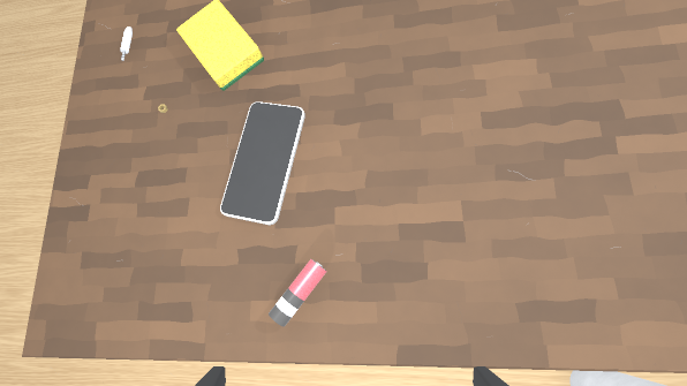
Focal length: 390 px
on the wrist cam picture how far up or down is the phone located at (263,163) from where the fingers aim
Give it in centimeters. Format: JSON Positive means up.
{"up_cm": 7.2}
What's the hand-relative offset to point (295,50)? Give it in centimeters. Format: JSON Count right and up and forward as positive.
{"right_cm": -4.5, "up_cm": 20.9, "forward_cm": 36.0}
If the end effector travels 10cm straight along where it's pointed, does it stop short of the phone located at (263,163)? Format: JSON
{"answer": true}
Please say if the phone located at (263,163) is on the left or right of the tool. Format: JSON
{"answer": "left"}
Tell me the up/down offset of the sponge located at (220,44) relative to the end effector's line of sight in the wrist image. Give it in centimeters. Format: JSON Positive means up.
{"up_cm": 21.4}
fingertips—the battery located at (297,293) distance? Give it in centimeters. Format: JSON
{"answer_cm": 22.9}
How far should I advance the hand so its fingertips are level with point (662,97)? Give it in centimeters. Format: JSON
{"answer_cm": 25.8}
